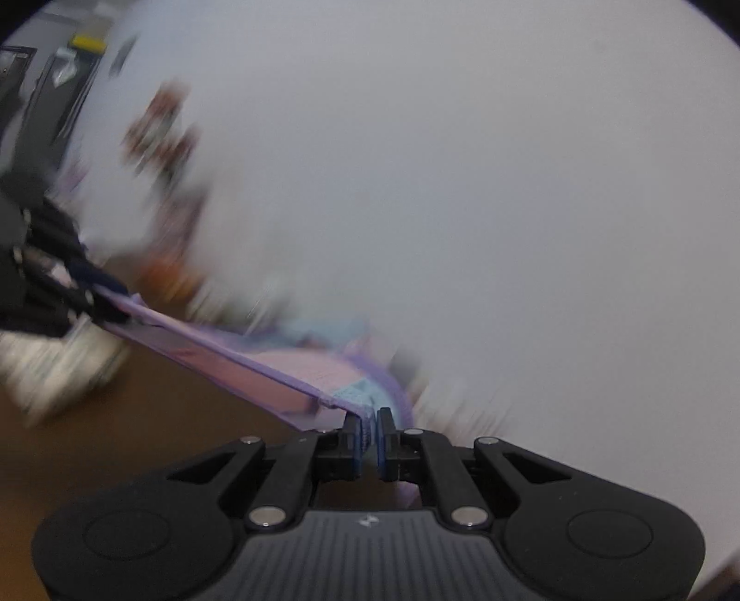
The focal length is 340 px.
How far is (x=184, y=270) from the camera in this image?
86.7 cm

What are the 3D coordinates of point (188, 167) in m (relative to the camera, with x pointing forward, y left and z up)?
(0.932, 0.608, 0.559)

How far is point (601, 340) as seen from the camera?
1.814 feet

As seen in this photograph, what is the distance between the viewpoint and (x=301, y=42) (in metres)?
0.718

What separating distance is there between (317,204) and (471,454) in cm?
77.0

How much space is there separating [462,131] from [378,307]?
422mm

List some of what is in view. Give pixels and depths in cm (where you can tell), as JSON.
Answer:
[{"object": "plain white wall", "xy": [463, 185], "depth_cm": 62.4}, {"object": "garment", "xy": [305, 370]}]

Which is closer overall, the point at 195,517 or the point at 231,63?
the point at 195,517

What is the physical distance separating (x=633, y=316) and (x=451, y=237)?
1.320 feet

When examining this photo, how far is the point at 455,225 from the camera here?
0.644 metres

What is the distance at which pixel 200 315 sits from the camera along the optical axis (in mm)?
744

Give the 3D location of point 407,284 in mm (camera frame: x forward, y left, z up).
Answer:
(704, -77, 104)

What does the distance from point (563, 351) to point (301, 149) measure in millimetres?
757

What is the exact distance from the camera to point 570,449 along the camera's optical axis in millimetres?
597

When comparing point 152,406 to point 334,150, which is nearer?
point 152,406

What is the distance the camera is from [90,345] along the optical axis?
1.240 ft

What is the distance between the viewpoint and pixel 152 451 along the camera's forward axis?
34.6 centimetres

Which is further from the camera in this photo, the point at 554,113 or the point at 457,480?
the point at 554,113
